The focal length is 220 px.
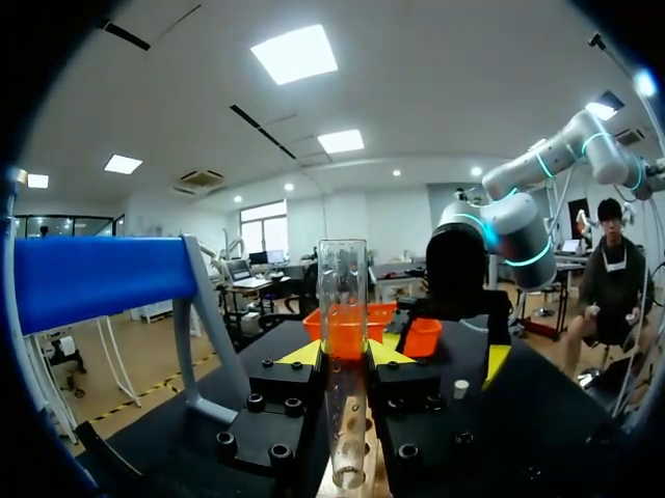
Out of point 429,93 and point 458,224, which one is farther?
point 429,93

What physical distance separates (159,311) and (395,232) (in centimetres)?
545.2

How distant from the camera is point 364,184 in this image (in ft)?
16.331

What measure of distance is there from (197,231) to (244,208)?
160.2 centimetres

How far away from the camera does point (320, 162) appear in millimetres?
3738

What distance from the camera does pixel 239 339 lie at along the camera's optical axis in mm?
2102

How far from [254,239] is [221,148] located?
3.457 m

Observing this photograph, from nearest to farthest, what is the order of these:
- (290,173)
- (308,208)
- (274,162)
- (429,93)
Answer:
(429,93) → (274,162) → (290,173) → (308,208)

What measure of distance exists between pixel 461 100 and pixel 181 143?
11.743 feet

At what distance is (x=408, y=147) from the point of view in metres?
3.305

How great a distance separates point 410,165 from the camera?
12.628ft

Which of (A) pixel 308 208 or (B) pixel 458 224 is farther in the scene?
(A) pixel 308 208

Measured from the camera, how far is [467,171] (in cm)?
402.6

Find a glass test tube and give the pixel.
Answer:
(344, 394)

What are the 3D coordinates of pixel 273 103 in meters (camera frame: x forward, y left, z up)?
(1.852, 0.754, 1.692)

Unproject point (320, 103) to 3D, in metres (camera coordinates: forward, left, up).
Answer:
(1.992, 0.258, 1.741)

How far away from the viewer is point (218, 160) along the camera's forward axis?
2861mm

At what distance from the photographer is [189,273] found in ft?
0.667
